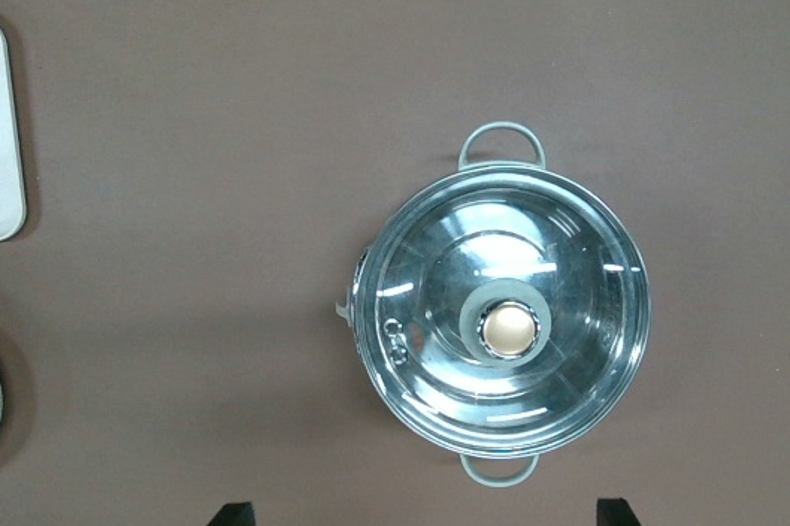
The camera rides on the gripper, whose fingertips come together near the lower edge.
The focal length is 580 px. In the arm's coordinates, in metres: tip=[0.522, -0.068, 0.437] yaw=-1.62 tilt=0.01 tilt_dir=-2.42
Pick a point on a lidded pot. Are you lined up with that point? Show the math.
Lidded pot: pixel (499, 325)
Going straight down, the gripper lands at: (446, 311)
Gap right in the image ≈ 0.040 m
Gap up in the image ≈ 0.009 m (measured in the arm's xy plane; from this camera angle, the point appears below the landing spot)
Image right, in the arm's axes = (cos(yaw), sin(yaw)) = (cos(-1.62), sin(-1.62)) = (-0.049, -0.999)
Image up, in the arm's axes = (-sin(yaw), cos(yaw)) = (0.999, -0.049)
Move = gap right × image right + gap up × image up = 0.040 × (-0.049, -0.999) + 0.009 × (0.999, -0.049) = (0.007, -0.040) m
Goal = tip + move = (0.522, -0.068) + (0.007, -0.040) = (0.529, -0.108) m
Length of the move = √(0.007² + (-0.040)²) = 0.041 m
Lined up (within 0.02 m)? 0.041 ≥ 0.02, so no
